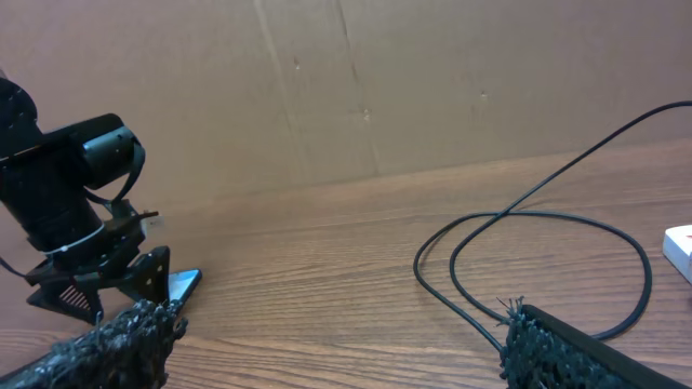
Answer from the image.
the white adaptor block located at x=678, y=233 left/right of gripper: Right.
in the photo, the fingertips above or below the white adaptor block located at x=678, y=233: Below.
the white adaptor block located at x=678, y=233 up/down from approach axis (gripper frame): 8.3 cm down.
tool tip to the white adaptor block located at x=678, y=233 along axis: 18.6 cm.
